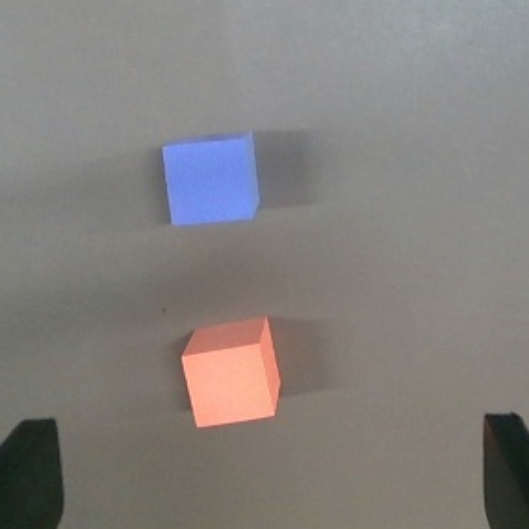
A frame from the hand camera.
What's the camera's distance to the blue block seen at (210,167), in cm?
The blue block seen at (210,167) is at a depth of 52.3 cm.
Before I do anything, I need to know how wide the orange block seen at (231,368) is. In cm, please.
The width across the orange block seen at (231,368) works out to 6.8 cm.
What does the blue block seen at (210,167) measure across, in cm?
A grasp on the blue block seen at (210,167) requires a jaw opening of about 6.5 cm.
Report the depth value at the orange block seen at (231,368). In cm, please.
The depth of the orange block seen at (231,368) is 54.6 cm.
